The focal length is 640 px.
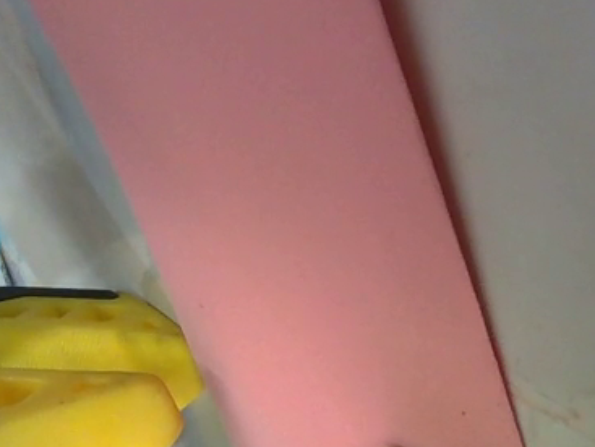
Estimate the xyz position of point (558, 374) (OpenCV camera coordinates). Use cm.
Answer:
(2.5, 1.4, 5.7)

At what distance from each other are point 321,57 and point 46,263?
0.27 meters

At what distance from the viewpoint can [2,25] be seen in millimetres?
190

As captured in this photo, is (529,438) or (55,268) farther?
(55,268)

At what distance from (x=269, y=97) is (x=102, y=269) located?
0.15m

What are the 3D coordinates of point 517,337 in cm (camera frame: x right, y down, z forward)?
(2.2, 1.1, 6.0)

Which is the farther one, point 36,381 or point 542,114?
point 36,381

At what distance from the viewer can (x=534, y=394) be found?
61 millimetres

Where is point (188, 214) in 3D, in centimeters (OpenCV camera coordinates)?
(-1.9, -0.1, 11.9)

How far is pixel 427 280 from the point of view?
0.07 m

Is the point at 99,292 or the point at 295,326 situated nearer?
the point at 295,326

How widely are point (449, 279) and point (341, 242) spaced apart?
0.72 inches

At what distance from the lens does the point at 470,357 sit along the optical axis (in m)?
0.07

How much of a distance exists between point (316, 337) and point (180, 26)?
49 mm

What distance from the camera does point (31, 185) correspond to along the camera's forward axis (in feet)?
0.83

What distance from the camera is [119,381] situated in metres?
0.13

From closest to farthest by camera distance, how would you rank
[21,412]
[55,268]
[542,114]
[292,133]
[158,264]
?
[542,114], [292,133], [21,412], [158,264], [55,268]

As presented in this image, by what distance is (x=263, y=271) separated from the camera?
0.10 m

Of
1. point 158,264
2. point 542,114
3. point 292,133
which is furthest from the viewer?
point 158,264

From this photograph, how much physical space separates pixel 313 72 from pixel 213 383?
0.10 meters

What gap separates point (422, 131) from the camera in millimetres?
61

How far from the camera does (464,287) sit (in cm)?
6.4

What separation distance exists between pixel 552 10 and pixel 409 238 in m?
0.03
